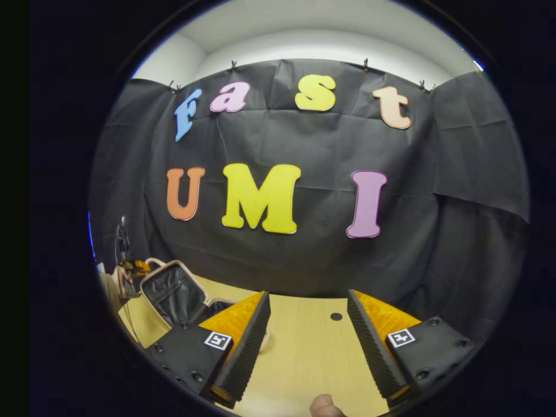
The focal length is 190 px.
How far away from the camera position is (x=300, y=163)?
2.447 feet

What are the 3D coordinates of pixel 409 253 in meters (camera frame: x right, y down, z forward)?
(0.625, 0.253, 0.688)

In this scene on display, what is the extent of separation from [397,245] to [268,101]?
1.02m

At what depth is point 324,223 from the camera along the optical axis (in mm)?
720

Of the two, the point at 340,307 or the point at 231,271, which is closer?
the point at 340,307

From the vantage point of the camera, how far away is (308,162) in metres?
0.74

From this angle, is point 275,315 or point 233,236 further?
point 233,236

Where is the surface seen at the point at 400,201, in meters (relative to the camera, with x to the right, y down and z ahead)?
(0.546, -0.041, 0.685)

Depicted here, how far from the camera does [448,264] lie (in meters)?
0.56

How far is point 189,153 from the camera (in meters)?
0.91

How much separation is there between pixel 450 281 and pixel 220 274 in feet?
3.97

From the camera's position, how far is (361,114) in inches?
26.74

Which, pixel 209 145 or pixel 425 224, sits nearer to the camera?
pixel 425 224

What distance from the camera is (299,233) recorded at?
754mm

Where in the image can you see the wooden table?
(308,353)

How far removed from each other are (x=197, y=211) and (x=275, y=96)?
0.77 m

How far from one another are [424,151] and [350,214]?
566mm

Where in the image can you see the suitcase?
[172, 292]

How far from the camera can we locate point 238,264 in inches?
33.32
